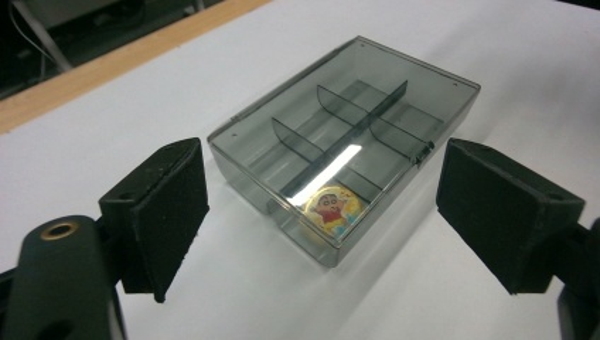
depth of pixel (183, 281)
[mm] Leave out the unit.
207
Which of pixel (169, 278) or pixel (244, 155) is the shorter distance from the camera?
pixel (169, 278)
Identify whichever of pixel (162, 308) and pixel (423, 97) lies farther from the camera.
pixel (423, 97)
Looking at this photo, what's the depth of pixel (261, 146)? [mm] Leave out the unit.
274
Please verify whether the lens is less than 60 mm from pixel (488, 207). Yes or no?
no
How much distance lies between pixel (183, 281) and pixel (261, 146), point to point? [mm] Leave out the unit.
125
